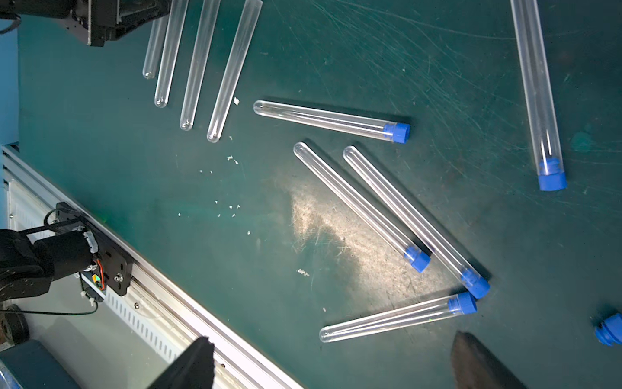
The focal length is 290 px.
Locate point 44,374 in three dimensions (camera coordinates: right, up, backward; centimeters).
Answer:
(-52.1, -33.0, -60.9)

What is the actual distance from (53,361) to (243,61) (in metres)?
0.720

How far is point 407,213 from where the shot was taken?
25.4 centimetres

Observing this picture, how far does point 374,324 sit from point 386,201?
118 mm

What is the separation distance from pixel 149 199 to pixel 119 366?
312mm

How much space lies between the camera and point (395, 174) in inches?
10.05

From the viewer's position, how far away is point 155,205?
0.422 metres

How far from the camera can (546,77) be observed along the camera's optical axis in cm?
19.2

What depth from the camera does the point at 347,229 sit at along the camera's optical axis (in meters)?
0.286

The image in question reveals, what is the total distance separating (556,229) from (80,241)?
0.609m

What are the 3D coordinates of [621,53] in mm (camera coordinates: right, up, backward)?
(200, 84, -174)

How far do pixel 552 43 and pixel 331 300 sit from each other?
27.4 centimetres

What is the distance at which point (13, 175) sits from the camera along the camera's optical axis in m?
0.614

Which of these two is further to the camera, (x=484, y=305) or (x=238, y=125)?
(x=238, y=125)

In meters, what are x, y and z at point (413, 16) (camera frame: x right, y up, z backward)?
(0.083, 0.134, -0.228)

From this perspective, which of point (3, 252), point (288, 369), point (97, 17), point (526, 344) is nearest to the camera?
point (526, 344)

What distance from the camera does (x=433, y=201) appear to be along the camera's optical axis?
0.800 ft

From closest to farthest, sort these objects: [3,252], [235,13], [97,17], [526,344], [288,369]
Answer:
1. [526,344]
2. [97,17]
3. [235,13]
4. [288,369]
5. [3,252]

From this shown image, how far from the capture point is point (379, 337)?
289 mm

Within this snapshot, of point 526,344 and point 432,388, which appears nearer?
point 526,344

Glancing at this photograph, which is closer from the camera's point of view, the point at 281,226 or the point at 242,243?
the point at 281,226

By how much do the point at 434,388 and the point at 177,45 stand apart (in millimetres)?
440

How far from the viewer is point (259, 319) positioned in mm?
362
